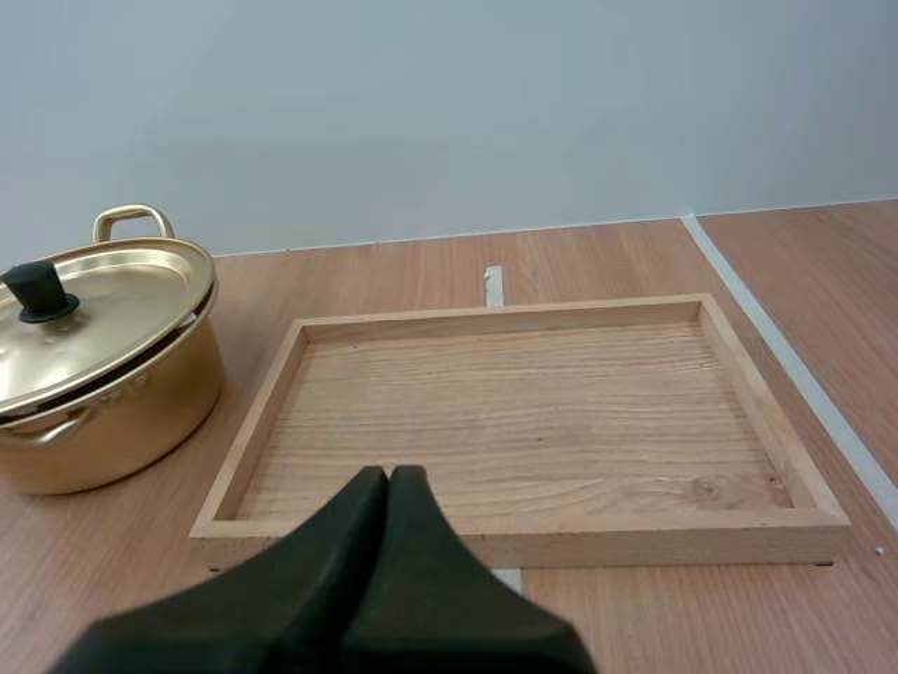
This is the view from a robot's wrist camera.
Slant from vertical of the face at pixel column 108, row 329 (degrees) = 81°
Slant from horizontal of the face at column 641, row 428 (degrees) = 0°
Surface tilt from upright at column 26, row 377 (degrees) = 85°
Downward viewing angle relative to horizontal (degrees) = 37°
